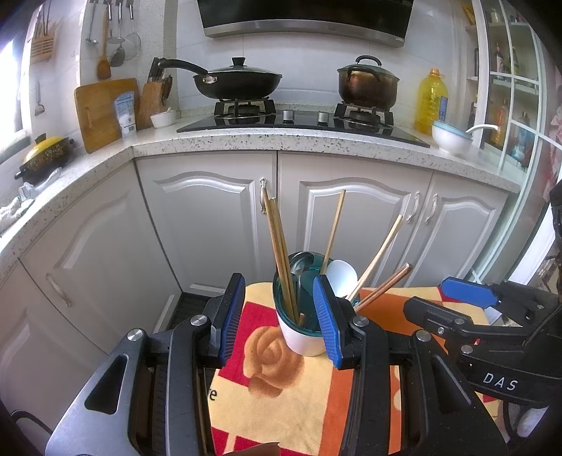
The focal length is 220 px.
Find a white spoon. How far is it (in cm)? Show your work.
Location: (339, 276)
Edges: (334, 259), (350, 293)
Apparent span = sqrt((350 - 334)^2 + (293 - 259)^2) = 38 px
True span: about 5.4 cm
Distance from the camera = focal length * true span / apparent span = 220 * 5.4 / 38 = 31.3 cm
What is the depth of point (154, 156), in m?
0.531
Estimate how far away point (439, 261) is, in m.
0.671
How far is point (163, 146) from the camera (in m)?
0.494
